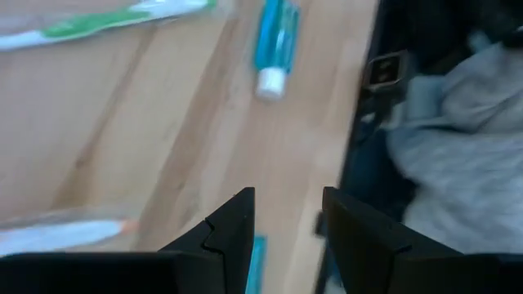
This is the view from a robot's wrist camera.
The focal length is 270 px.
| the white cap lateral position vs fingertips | 0.4 cm to the left. |
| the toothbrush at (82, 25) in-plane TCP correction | 11.5 cm to the left, then 7.1 cm up. |
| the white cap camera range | 22.1 cm. |
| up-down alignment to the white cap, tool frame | 3.6 cm up. |
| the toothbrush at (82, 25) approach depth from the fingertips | 6.9 cm. |
